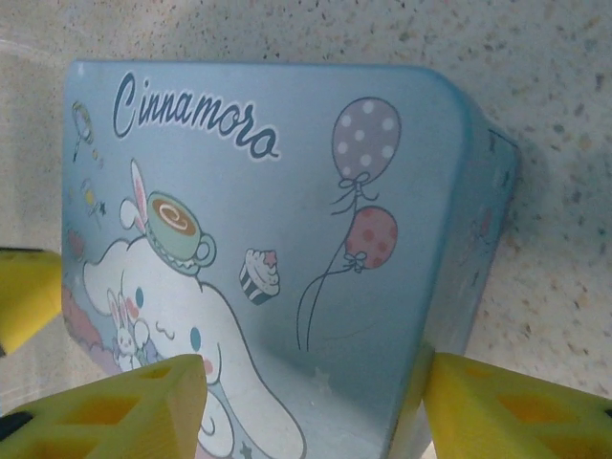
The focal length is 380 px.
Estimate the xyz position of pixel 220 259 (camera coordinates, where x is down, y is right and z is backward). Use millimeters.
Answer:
(7, -24, -103)

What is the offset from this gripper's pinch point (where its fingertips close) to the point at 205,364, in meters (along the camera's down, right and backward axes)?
(0.005, -0.032, -0.019)

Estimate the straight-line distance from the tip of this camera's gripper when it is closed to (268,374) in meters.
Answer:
0.01

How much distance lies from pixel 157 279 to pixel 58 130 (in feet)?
1.03

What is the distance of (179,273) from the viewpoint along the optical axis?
0.382 ft

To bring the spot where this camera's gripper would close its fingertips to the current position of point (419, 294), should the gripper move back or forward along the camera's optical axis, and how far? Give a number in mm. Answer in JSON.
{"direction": "back", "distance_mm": 22}

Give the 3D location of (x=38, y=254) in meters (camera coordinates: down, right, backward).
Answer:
(0.012, -0.148, -0.204)

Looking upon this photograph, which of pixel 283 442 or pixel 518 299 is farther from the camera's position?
pixel 518 299

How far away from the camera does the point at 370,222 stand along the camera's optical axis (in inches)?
2.94

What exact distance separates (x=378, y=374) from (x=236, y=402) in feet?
0.16

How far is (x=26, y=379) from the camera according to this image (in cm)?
48.8

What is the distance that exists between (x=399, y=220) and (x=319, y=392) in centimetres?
4.4

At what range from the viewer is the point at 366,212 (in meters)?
0.07

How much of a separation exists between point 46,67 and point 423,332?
43.6 cm

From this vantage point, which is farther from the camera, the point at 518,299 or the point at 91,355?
the point at 91,355

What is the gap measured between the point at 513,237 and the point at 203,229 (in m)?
0.10

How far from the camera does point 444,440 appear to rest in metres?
0.08

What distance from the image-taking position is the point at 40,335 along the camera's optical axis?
17.22 inches

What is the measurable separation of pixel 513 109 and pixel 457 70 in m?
0.03

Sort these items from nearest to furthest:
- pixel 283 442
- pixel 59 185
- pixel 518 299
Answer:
pixel 283 442, pixel 518 299, pixel 59 185

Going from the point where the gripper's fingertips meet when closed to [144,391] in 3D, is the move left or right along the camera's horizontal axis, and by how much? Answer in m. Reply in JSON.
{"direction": "left", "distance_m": 0.033}

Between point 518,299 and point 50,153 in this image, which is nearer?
point 518,299

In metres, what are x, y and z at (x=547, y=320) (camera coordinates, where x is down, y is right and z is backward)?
(0.029, 0.080, -0.123)

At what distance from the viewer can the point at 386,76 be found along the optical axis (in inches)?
2.77

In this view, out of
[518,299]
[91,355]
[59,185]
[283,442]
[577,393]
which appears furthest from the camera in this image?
[59,185]

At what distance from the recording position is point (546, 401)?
0.07 metres

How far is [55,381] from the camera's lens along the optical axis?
0.42m
